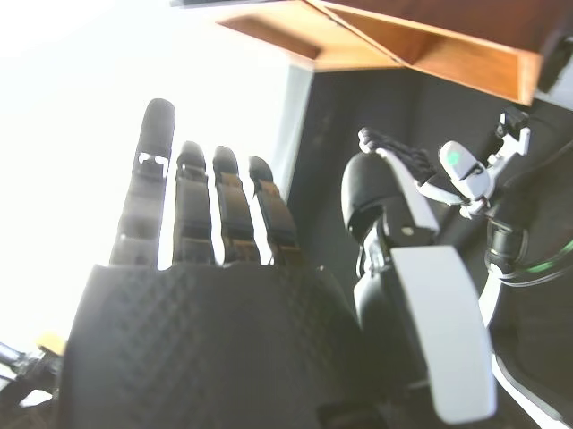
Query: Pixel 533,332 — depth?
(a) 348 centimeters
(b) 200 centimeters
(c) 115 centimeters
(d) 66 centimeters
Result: d
